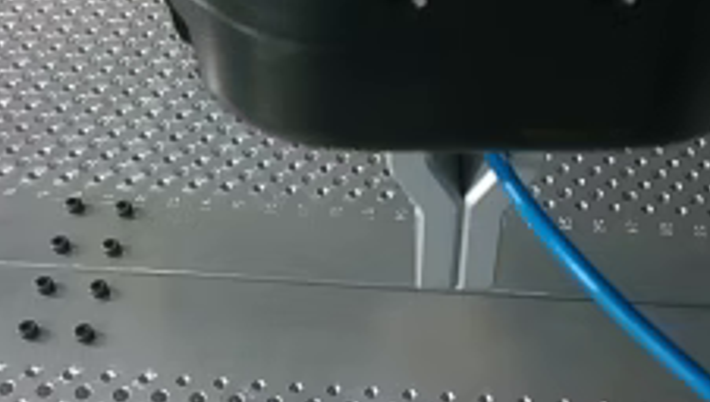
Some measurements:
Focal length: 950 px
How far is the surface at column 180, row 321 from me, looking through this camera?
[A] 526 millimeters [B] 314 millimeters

A

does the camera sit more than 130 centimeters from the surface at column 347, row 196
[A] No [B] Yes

A

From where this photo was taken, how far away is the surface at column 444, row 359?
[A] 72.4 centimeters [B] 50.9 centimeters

B

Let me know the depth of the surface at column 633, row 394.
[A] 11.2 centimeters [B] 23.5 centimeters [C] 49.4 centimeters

C

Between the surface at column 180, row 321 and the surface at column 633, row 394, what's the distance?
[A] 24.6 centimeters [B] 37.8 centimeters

A

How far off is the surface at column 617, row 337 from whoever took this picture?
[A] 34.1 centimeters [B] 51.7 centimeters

B

